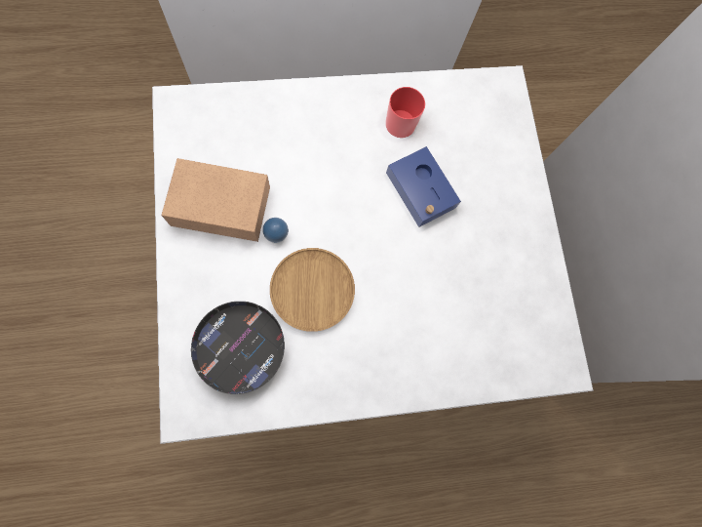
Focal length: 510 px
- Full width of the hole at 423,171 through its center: 2.9 cm
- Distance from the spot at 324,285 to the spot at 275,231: 12.1 cm
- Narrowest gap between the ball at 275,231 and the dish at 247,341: 10.8 cm
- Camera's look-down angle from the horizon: 75 degrees
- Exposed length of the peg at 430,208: 1.0 cm
